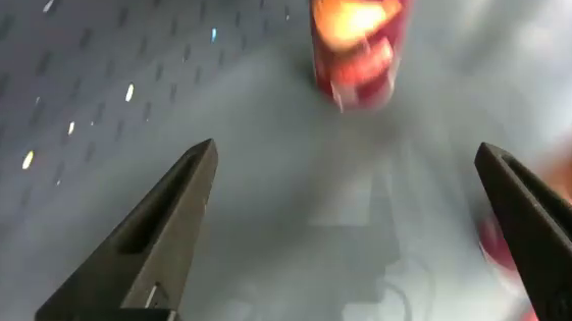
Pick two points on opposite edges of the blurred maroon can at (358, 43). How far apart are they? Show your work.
True size ≈ 5.8 cm
Endpoints: (313, 43), (400, 43)
Size in pixels = 400 - 313 = 87 px
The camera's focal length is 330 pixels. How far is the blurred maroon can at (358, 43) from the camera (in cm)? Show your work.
Distance from the camera = focal length · true size / size in pixels = 330 · 5.8 / 87 = 22.0 cm
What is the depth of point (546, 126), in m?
0.25
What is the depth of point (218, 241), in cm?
22.6
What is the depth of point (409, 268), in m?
0.21
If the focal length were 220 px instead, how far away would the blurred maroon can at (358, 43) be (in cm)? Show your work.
Distance from the camera = focal length · true size / size in pixels = 220 · 5.8 / 87 = 14.7 cm
